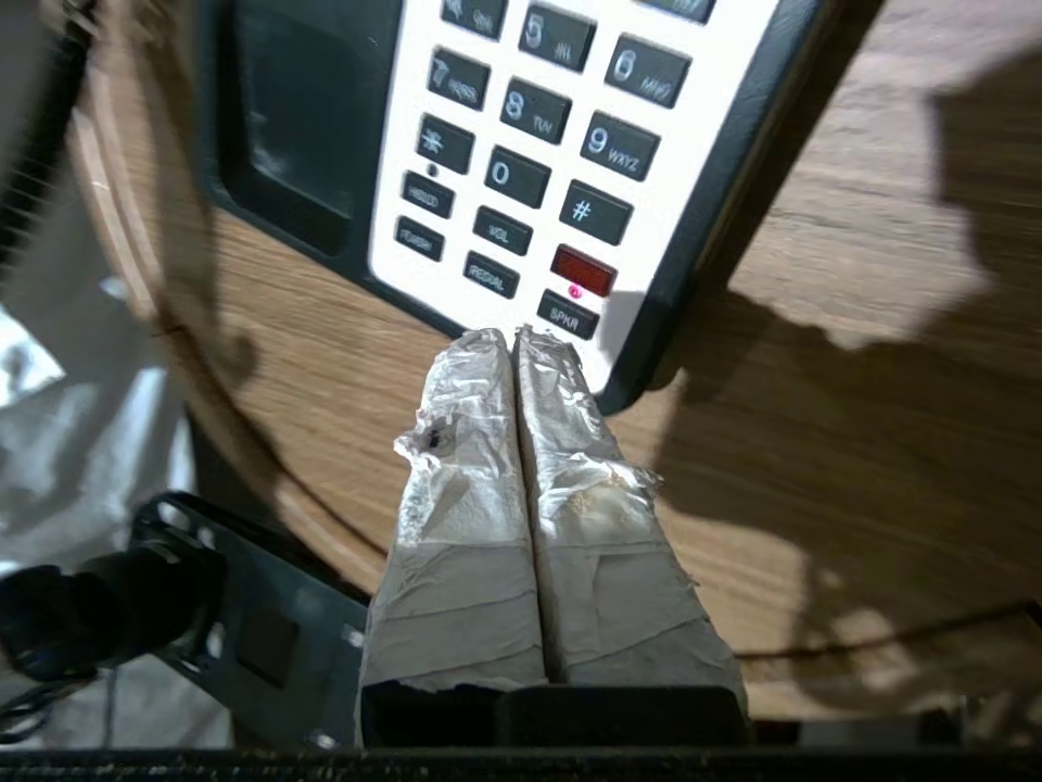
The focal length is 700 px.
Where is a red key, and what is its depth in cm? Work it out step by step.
Position in the image: (583, 269)
Endpoints: (554, 256), (613, 285)
Size in the image = sqrt((613 - 554)^2 + (285 - 256)^2) = 66 px
Physical size: about 1.5 cm
Depth = focal length * physical size / size in the image = 700 * 1.5 / 66 = 15.9 cm
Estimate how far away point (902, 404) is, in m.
0.16
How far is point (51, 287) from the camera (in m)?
0.59
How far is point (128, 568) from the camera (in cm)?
52.4
